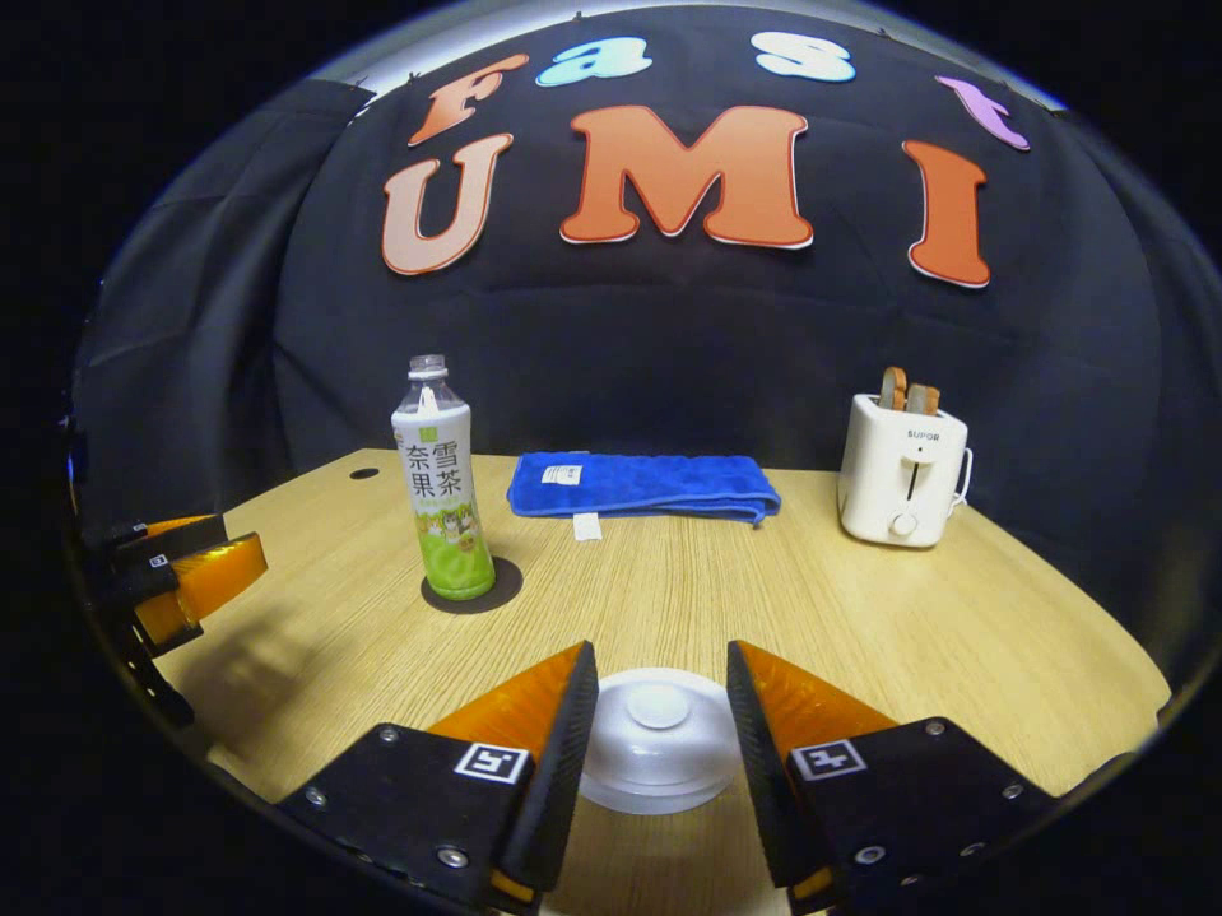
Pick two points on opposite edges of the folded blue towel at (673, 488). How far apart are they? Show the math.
True size ≈ 36.7 cm
Opposite edges: (512, 482), (776, 492)
Size in the image = sqrt((776 - 512)^2 + (492 - 482)^2) = 264 px
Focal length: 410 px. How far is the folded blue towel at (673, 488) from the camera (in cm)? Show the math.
Distance = focal length * true size / size in the image = 410 * 36.7 / 264 = 57.0 cm
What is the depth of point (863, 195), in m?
0.460
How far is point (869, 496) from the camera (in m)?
0.439
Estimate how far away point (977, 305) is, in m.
0.507
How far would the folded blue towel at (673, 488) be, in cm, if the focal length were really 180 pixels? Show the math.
Distance = focal length * true size / size in the image = 180 * 36.7 / 264 = 25.0 cm
